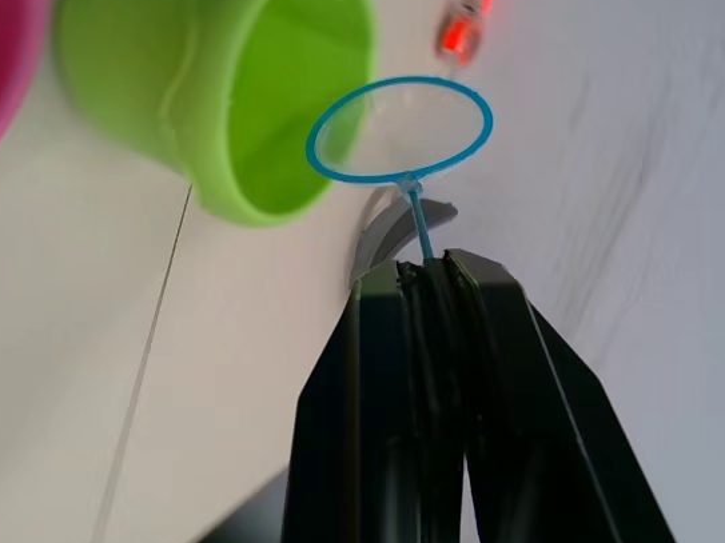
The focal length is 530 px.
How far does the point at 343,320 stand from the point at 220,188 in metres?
0.142

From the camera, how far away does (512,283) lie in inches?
2.90

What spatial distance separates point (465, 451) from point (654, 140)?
2.133 feet

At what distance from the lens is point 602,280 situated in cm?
64.5

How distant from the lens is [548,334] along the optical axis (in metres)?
0.068

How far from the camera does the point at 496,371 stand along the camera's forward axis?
6.2cm

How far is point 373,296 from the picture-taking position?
0.075m

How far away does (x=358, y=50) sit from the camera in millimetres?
235

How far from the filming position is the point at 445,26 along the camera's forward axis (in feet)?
1.912

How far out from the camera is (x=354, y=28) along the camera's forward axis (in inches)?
8.99

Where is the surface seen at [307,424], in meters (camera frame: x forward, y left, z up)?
(0.064, 0.007, -0.018)

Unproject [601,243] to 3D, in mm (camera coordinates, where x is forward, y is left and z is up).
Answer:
(639, -299, 35)

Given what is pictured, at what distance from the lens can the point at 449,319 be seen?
0.073m

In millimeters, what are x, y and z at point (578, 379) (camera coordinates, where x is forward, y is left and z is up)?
(63, -27, -13)
